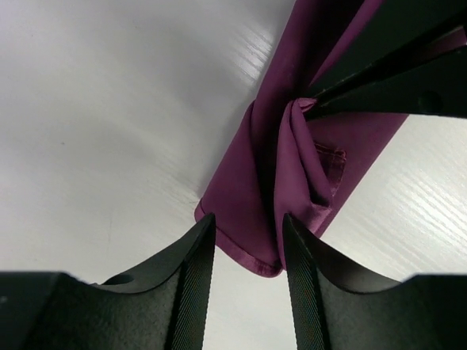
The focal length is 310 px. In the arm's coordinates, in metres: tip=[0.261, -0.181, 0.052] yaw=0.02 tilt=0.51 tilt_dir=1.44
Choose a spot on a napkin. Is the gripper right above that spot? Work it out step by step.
Napkin: pixel (239, 191)
Where the gripper would land: (244, 203)
Gap right in the image ≈ -0.003 m
Gap up in the image ≈ 0.006 m
Image right, in the arm's axes = (cos(yaw), sin(yaw)) = (cos(0.02), sin(0.02)) = (1.000, 0.020)
Image up, in the arm's axes = (-sin(yaw), cos(yaw)) = (-0.020, 1.000)
Move = gap right · image right + gap up · image up = -0.003 · (1.000, 0.020) + 0.006 · (-0.020, 1.000) = (-0.003, 0.006) m
Target = tip + move = (0.261, -0.181) + (-0.003, 0.006) = (0.258, -0.175) m
Length of the move = √((-0.003)² + 0.006²) = 0.007 m
Lined up (within 0.02 m)? 0.007 < 0.02, so yes
